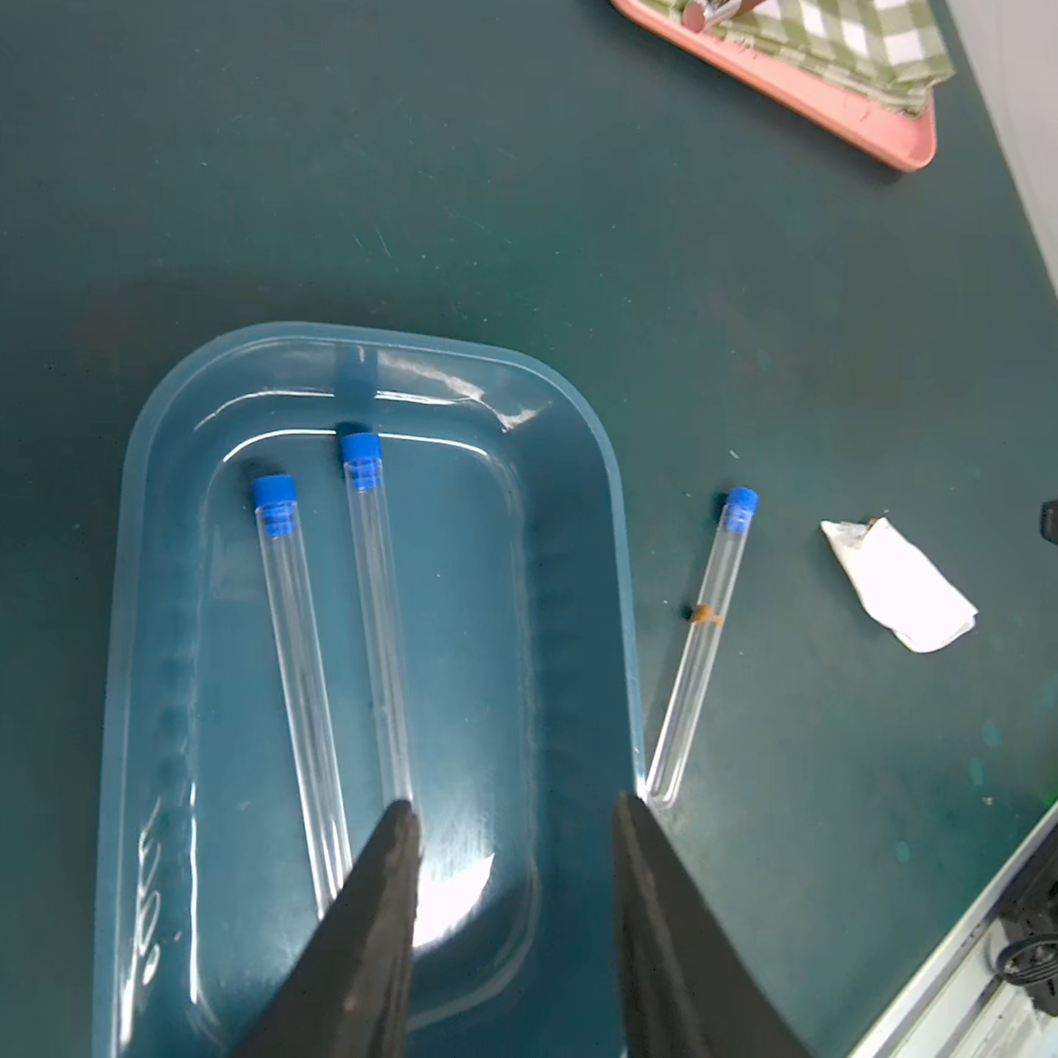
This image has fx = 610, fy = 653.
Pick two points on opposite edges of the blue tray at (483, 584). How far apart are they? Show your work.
Physical span ~ 16.3 cm
Opposite edges: (106, 686), (639, 714)
Span in the image = sqrt((639 - 106)**2 + (714 - 686)**2) = 534 px
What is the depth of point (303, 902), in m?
0.22
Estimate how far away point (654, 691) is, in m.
0.30
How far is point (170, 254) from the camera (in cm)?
24.1
